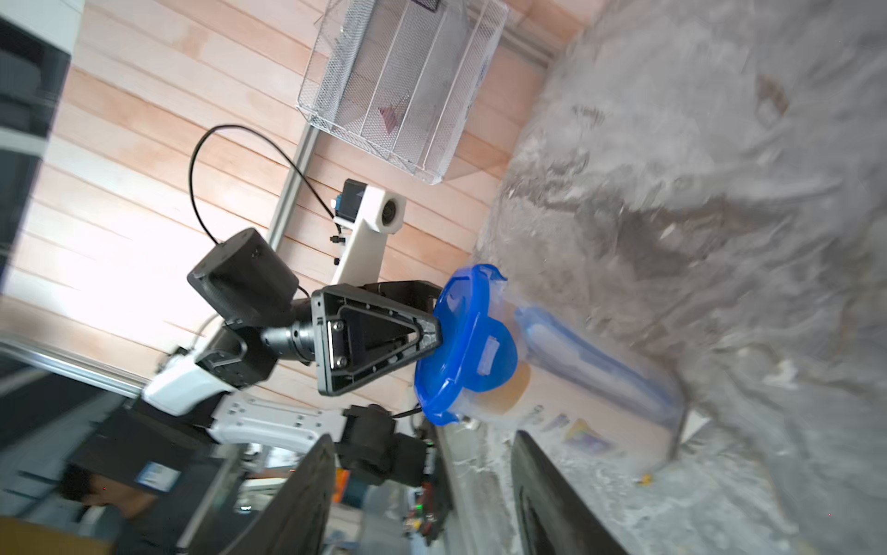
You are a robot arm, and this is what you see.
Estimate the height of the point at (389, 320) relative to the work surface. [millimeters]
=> It's 178 millimetres up.
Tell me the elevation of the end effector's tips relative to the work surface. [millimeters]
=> The drop is 164 millimetres.
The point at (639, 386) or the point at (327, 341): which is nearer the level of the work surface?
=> The point at (639, 386) is lower.
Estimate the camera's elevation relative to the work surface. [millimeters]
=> It's 200 millimetres up.
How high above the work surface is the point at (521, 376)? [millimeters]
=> Its height is 108 millimetres.
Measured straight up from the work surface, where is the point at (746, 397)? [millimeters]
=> Its height is 0 millimetres.
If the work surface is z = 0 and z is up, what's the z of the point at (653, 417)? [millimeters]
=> It's 17 millimetres up.
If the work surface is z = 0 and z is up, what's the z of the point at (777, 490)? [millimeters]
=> It's 0 millimetres up.
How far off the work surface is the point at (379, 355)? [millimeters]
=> It's 176 millimetres up.
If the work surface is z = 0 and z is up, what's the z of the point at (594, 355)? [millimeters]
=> It's 66 millimetres up.
